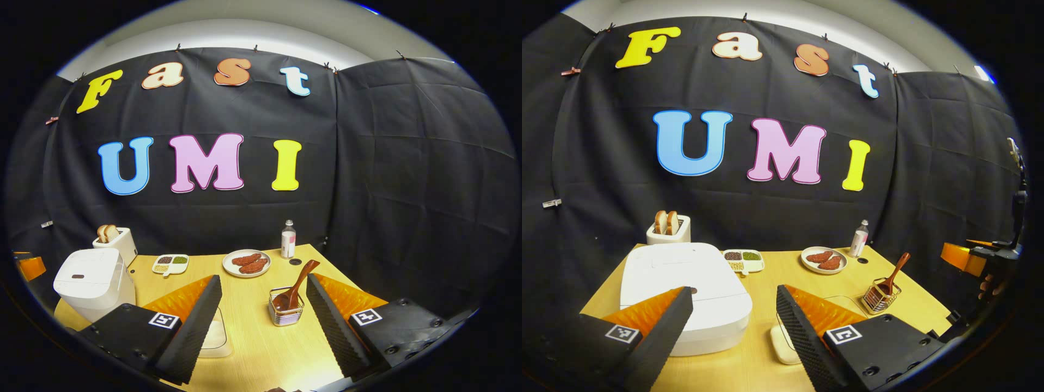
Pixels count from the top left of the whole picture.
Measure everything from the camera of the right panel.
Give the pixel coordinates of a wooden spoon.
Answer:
(897, 267)

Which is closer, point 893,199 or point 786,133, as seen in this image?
point 786,133

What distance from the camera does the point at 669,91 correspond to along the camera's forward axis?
61.0 centimetres

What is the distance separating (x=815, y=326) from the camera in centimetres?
7.9

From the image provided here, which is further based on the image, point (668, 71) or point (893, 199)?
point (893, 199)

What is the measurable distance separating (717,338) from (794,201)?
725mm

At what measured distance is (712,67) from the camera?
653 mm

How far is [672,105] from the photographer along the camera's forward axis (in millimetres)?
634

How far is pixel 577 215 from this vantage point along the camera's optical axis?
0.496 metres

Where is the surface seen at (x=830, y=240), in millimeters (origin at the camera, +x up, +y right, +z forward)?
(-261, 264, 1004)

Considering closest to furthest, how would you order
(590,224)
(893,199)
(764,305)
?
(764,305), (590,224), (893,199)

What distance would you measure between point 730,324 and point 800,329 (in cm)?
22.6

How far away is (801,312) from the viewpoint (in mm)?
96

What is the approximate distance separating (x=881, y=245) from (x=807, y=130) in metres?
0.755

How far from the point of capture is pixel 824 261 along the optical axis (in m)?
0.757

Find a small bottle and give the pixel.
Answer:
[860,238]

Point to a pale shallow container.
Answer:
(784,344)

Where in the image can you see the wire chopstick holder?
(880,297)

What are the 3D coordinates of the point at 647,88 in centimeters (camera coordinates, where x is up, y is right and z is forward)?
(53.8, -53.5, 56.5)

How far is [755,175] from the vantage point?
0.823m

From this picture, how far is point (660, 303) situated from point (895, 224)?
107.4cm
